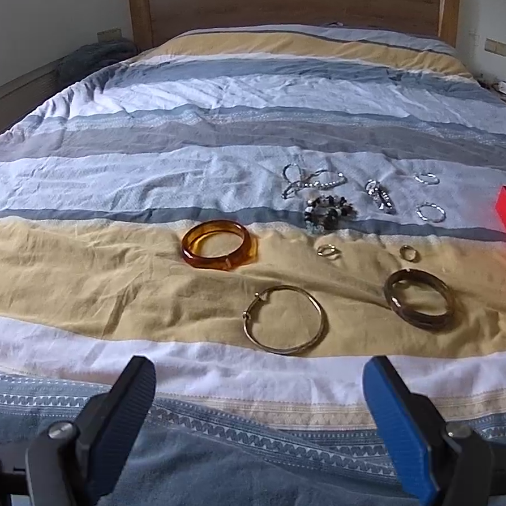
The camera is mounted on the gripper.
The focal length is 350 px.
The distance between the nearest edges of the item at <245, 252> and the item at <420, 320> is 5.4 inches.
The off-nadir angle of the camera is 49°.
